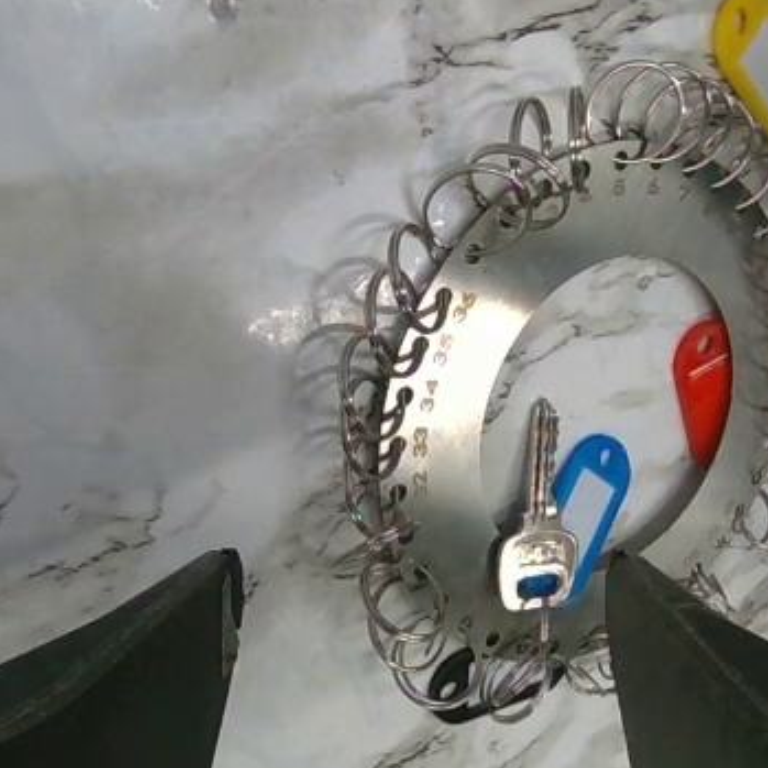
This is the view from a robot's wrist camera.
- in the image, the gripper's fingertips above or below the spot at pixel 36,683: Above.
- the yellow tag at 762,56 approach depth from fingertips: 13.8 centimeters.
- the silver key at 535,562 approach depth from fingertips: 4.2 centimeters.
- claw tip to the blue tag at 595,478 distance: 9.6 centimeters.
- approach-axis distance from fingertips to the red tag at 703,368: 9.7 centimeters.
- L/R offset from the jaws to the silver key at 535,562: Right by 2.7 centimeters.
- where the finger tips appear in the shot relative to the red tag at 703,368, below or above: Below.
